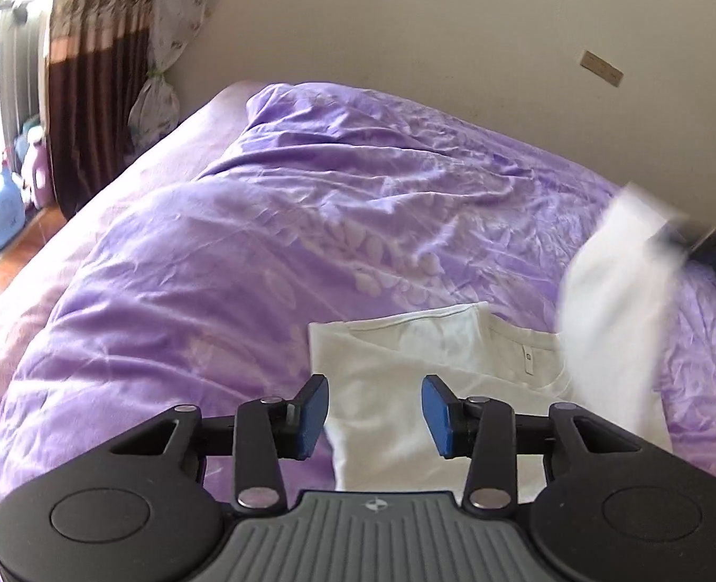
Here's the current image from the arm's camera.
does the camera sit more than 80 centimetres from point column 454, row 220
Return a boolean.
False
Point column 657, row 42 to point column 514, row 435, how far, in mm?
The direct distance between point column 657, row 42 and point column 514, row 435 works out to 2264 millimetres.
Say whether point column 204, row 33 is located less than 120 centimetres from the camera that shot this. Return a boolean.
False
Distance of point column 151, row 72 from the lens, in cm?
Point column 151, row 72 sits 139 centimetres from the camera.
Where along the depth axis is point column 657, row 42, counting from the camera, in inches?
From the lens, point column 657, row 42 is about 49 inches away.
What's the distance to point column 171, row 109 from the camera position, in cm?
Along the camera's viewing axis, point column 171, row 109 is 153 centimetres out.
